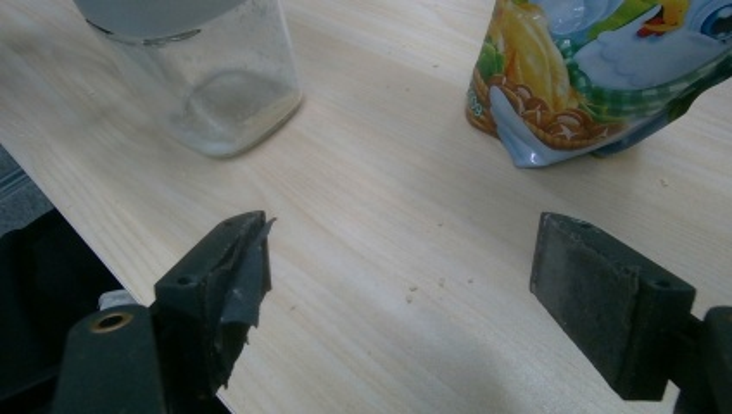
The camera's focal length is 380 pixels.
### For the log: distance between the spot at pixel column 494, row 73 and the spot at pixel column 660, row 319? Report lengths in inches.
5.1

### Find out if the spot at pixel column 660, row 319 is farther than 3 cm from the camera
Yes

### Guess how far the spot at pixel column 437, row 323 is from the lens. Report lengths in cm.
13.5

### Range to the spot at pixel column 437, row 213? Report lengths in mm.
165

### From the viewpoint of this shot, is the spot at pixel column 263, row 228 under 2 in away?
No

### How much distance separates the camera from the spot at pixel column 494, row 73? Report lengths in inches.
6.5

